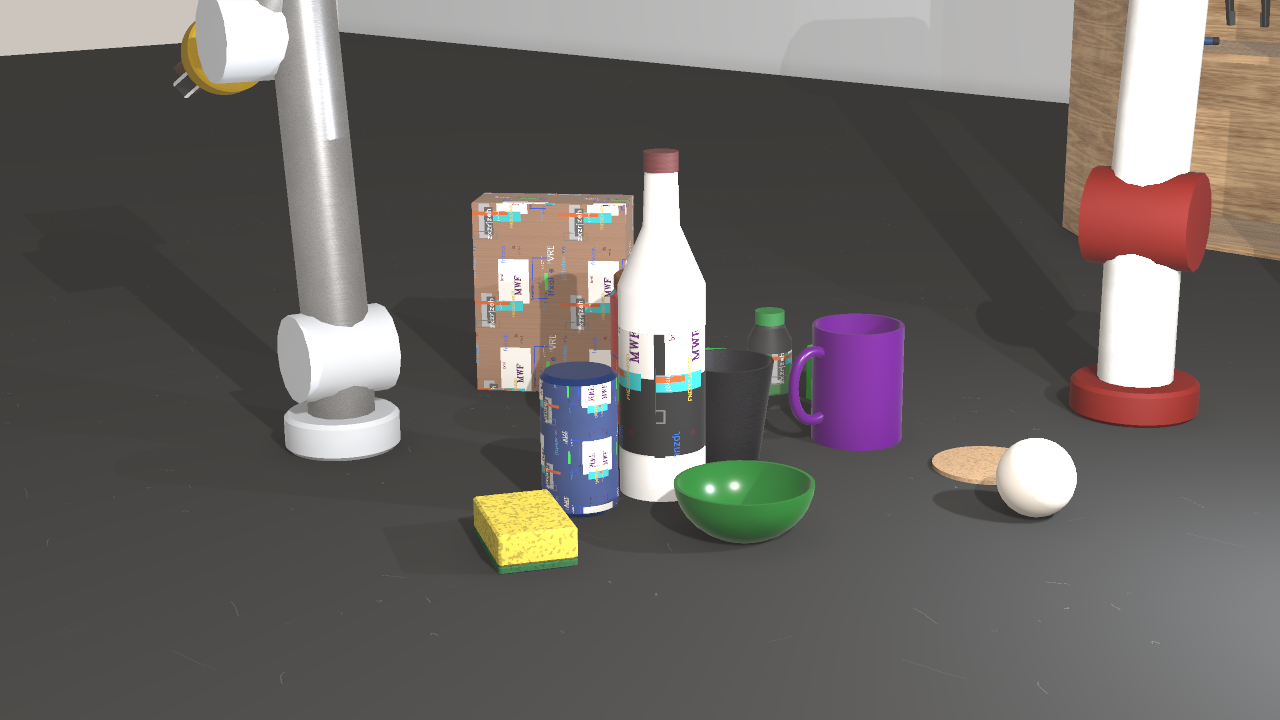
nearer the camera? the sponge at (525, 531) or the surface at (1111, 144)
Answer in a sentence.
Between the sponge at (525, 531) and the surface at (1111, 144), the one that comes first in depth is the sponge at (525, 531).
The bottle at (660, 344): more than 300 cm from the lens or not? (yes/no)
no
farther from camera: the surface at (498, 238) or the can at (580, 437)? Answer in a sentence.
Of the pair the surface at (498, 238) and the can at (580, 437), the one farther out is the surface at (498, 238).
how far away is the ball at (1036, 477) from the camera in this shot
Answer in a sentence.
The ball at (1036, 477) has a depth from the camera of 149 cm.
